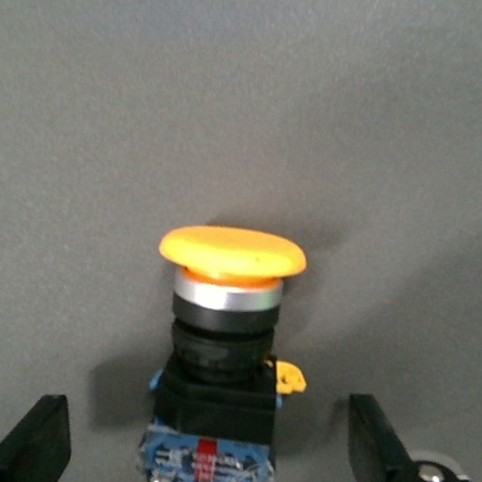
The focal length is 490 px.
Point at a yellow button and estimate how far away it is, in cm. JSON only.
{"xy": [225, 254], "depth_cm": 12.7}
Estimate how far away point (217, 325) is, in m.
0.13
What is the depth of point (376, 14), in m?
0.14
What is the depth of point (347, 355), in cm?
15.4
